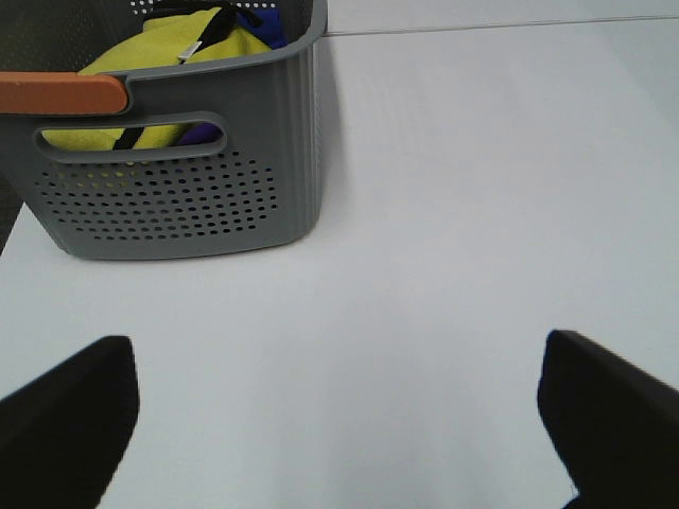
the grey basket @ column 192, row 159 range from camera: 34.1 centimetres
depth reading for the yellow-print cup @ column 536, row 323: No yellow-print cup visible
